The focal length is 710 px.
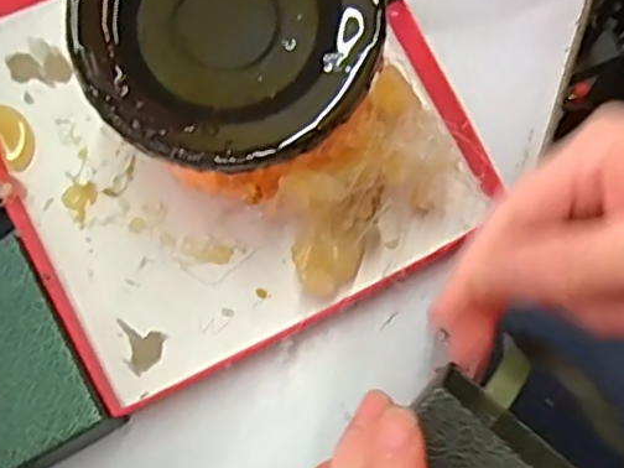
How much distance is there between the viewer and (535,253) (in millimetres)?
243

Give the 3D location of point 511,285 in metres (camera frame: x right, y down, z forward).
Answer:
(0.068, 0.018, 0.245)

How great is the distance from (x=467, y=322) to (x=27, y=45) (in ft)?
0.792

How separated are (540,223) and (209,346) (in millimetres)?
149

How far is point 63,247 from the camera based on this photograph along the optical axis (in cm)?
32.0

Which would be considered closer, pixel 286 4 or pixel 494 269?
pixel 494 269

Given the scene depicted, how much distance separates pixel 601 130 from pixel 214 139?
0.131m

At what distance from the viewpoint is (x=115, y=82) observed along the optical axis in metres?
0.262

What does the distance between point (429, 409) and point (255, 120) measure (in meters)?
0.119

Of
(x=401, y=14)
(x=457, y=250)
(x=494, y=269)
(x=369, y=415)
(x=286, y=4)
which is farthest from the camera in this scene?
(x=401, y=14)

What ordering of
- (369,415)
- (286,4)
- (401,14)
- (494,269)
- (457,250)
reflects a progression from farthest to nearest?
(401,14) → (457,250) → (286,4) → (494,269) → (369,415)

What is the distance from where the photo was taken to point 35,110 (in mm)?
333

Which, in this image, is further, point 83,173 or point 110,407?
point 83,173

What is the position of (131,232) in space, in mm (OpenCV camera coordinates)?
(-83, 0, 324)

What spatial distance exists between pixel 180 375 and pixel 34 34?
0.578 ft

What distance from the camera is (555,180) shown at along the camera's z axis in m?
0.244

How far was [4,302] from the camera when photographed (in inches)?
11.40

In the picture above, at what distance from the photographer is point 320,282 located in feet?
0.992

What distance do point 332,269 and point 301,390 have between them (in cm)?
5.7

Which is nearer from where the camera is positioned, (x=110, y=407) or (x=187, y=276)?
(x=110, y=407)

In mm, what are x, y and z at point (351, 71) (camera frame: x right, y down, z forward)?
(14, -57, 262)

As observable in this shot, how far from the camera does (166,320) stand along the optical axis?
314 mm

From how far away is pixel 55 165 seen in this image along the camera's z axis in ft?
1.077
